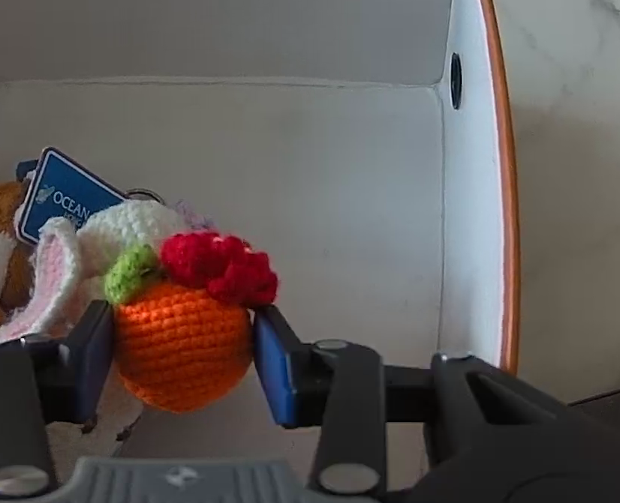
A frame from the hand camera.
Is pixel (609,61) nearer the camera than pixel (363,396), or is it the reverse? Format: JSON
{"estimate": "pixel (363,396)"}

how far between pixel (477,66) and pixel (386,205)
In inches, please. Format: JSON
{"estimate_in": 3.7}

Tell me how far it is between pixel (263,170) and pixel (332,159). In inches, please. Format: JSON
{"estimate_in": 1.3}

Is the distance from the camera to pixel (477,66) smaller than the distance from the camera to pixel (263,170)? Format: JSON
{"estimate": true}

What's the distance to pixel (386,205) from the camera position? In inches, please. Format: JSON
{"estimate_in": 9.8}

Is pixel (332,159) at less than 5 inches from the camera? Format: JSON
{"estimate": false}

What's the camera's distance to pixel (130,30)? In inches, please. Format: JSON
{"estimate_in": 9.7}

